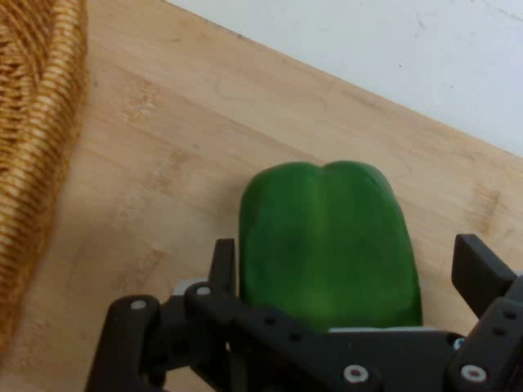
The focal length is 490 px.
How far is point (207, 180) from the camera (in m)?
0.233
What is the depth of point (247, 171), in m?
0.235
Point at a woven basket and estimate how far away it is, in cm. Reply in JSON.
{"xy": [37, 147], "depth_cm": 15.6}
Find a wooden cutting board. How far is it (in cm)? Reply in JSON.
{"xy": [163, 164], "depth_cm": 23.5}
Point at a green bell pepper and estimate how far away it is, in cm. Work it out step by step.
Position in the image: (327, 244)
Endpoints: (240, 249), (411, 243)
Span in the image = √((411 - 240)² + (249 - 243)²) = 171 px
Actual span ≈ 6.1 cm
Depth = focal length × actual span / span in the image = 490 × 6.1 / 171 = 17.5 cm
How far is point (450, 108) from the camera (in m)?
0.251
